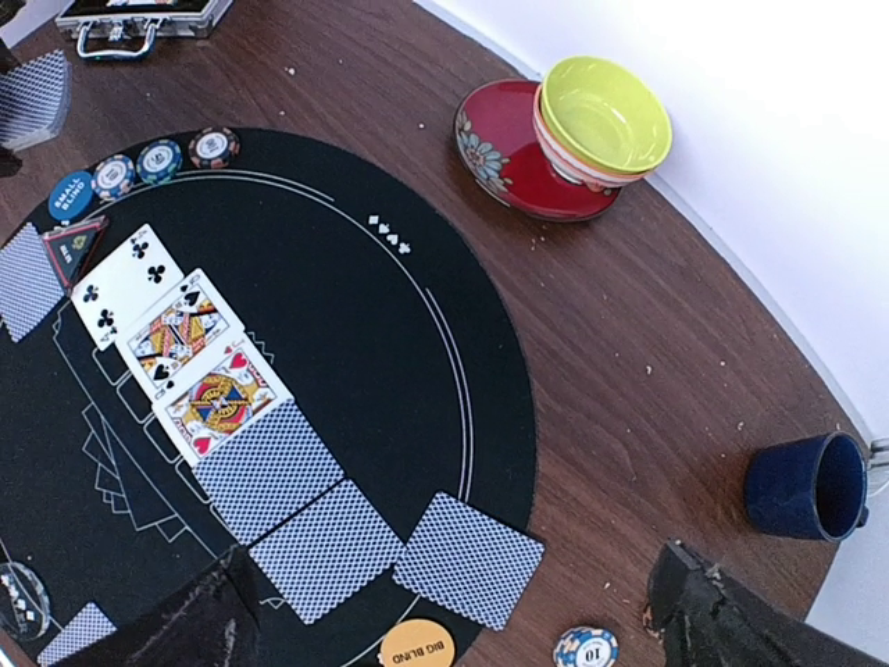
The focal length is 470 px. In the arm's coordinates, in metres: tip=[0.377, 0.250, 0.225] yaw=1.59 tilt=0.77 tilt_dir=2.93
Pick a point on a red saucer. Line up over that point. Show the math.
Red saucer: at (497, 146)
Spot straight below the gripper: (389, 519)
Gap right in the image ≈ 0.084 m
Gap up in the image ≈ 0.295 m
Image right, in the arm's axes = (cos(yaw), sin(yaw)) = (cos(1.59), sin(1.59)) = (-0.019, 1.000)
Image up, in the arm's axes = (-sin(yaw), cos(yaw)) = (-1.000, -0.019)
Move = gap right · image right + gap up · image up = 0.084 · (-0.019, 1.000) + 0.295 · (-1.000, -0.019) = (-0.297, 0.078) m
Target = tip + move = (0.377, 0.250) + (-0.297, 0.078) = (0.080, 0.328) m
Length of the move = √((-0.297)² + 0.078²) = 0.307 m
Lined up before the move (within 0.02 m)? 0.307 ≥ 0.02, so no
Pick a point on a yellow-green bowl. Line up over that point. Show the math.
Yellow-green bowl: at (606, 117)
Spot straight below the gripper: (389, 519)
Gap right in the image ≈ 0.170 m
Gap up in the image ≈ 0.311 m
Image right, in the arm's axes = (cos(yaw), sin(yaw)) = (cos(1.59), sin(1.59)) = (-0.019, 1.000)
Image up, in the arm's axes = (-sin(yaw), cos(yaw)) = (-1.000, -0.019)
Move = gap right · image right + gap up · image up = 0.170 · (-0.019, 1.000) + 0.311 · (-1.000, -0.019) = (-0.314, 0.164) m
Target = tip + move = (0.377, 0.250) + (-0.314, 0.164) = (0.063, 0.414) m
Length of the move = √((-0.314)² + 0.164²) = 0.354 m
Lined up before the move (within 0.02 m)? 0.354 ≥ 0.02, so no
